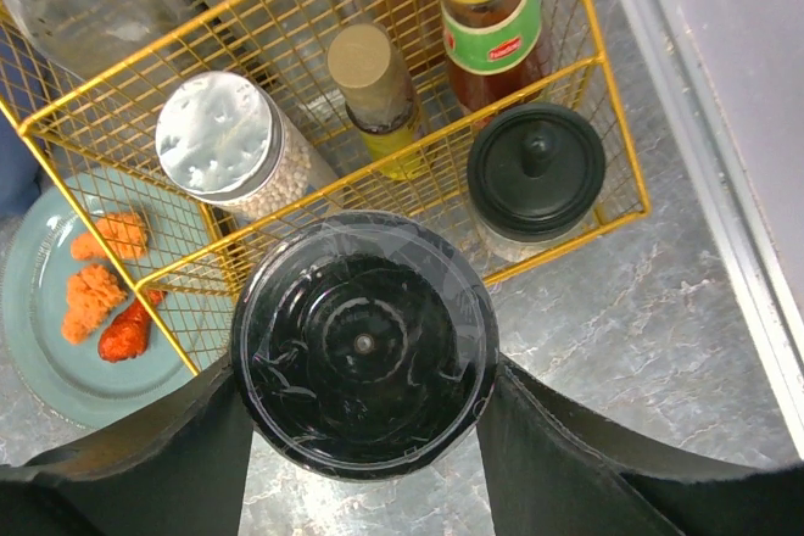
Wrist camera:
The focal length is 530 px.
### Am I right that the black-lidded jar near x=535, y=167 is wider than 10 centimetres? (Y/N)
N.

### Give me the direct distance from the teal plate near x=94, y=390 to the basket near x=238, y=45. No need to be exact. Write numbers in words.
Thirty-three centimetres.

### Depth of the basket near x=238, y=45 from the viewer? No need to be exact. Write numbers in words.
Twenty-four centimetres.

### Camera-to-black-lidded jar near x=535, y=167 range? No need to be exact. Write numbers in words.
Twenty-three centimetres.

